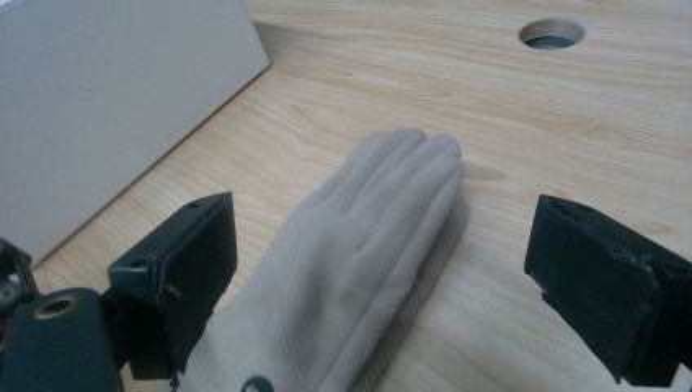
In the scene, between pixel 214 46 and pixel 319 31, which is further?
pixel 319 31

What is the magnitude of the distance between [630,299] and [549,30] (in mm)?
323

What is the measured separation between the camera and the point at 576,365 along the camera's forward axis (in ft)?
0.513

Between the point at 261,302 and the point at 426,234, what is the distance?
0.090 meters

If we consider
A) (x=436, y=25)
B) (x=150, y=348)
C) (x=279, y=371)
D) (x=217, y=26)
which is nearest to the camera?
(x=150, y=348)

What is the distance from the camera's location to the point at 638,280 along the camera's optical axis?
0.063 m

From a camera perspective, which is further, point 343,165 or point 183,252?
point 343,165

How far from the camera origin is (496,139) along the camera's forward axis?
0.246 meters

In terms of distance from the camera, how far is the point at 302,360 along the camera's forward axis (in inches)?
6.31

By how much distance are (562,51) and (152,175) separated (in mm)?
359

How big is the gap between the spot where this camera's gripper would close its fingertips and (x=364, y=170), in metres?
0.102

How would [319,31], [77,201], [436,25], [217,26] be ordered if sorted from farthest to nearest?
[319,31], [436,25], [217,26], [77,201]

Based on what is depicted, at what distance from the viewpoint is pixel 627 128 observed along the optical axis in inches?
8.90

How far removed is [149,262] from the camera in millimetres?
64

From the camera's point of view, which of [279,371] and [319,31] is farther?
[319,31]

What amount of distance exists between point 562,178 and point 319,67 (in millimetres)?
240

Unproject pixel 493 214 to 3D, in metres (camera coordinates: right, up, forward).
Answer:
(0.088, -0.011, 0.211)

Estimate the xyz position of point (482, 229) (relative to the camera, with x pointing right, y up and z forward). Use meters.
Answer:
(0.080, -0.020, 0.207)

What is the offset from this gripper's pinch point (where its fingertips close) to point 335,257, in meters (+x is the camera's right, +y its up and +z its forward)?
(-0.014, -0.025, 0.069)

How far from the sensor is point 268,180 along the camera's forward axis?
273mm

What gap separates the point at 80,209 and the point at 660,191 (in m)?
0.395

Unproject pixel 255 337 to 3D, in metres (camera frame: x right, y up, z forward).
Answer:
(-0.042, -0.066, 0.164)

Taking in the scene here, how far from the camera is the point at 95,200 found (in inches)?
11.29

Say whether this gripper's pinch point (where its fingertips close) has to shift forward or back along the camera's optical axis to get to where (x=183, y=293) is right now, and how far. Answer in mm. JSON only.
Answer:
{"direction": "back", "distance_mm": 41}

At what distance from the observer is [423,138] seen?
22.4cm

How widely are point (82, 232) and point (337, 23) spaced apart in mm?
324

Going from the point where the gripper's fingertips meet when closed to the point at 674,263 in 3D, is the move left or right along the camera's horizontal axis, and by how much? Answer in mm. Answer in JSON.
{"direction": "right", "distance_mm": 49}
